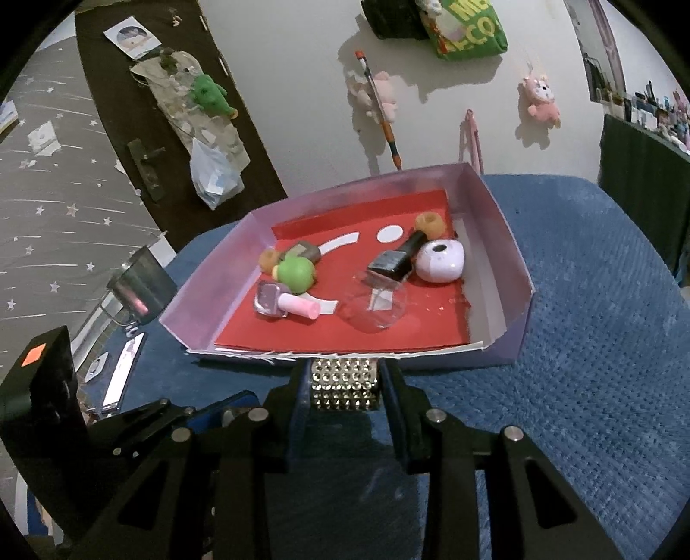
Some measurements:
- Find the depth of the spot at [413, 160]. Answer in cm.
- approx. 113.6 centimeters
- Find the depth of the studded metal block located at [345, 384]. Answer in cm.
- approx. 10.9 centimeters
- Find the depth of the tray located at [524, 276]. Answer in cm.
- approx. 12.0 centimeters
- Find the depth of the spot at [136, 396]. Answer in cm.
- approx. 26.0 centimeters
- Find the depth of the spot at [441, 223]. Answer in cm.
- approx. 26.6 centimeters
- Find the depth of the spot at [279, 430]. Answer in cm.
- approx. 7.4 centimeters
